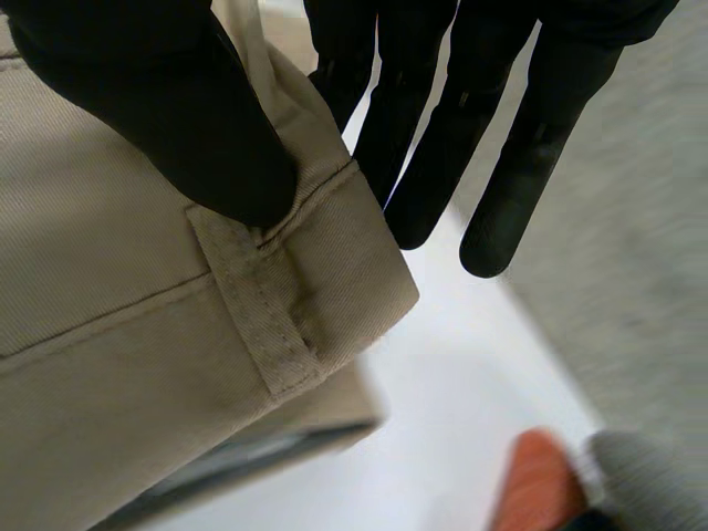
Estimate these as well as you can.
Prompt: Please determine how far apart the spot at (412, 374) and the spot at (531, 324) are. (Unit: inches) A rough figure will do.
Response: 12

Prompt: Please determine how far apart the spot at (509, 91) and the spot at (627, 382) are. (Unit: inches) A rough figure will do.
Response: 16

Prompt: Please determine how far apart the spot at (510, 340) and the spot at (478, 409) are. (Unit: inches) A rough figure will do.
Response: 5

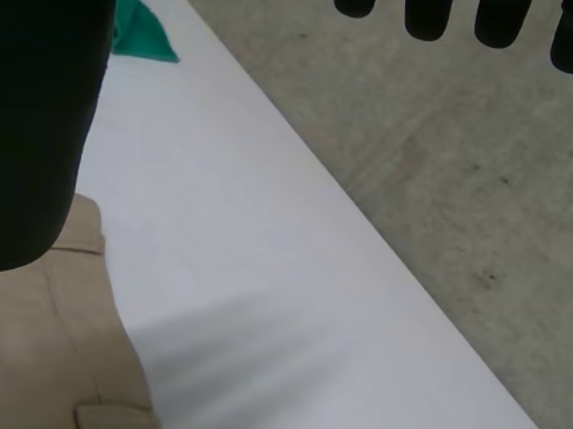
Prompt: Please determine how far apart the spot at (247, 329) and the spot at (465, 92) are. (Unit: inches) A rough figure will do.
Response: 17

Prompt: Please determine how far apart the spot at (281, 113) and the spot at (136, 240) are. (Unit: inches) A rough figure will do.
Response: 17

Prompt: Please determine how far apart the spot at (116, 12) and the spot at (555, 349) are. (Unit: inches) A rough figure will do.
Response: 24

